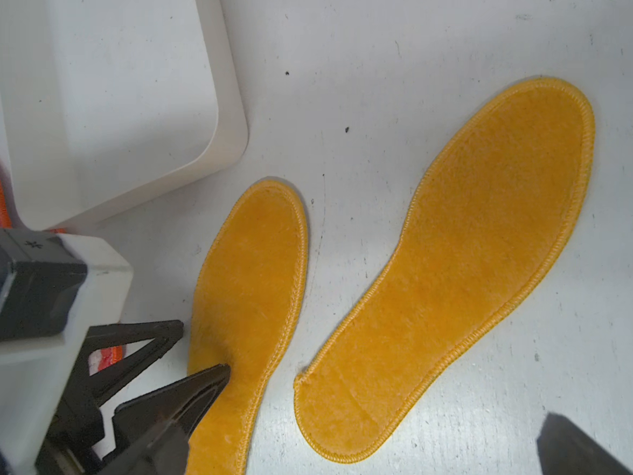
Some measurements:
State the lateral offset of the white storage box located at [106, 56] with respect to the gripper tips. Left: 187 mm.
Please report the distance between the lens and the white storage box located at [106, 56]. 293 mm.
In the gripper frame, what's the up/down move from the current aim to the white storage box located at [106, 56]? Up: 72 mm.
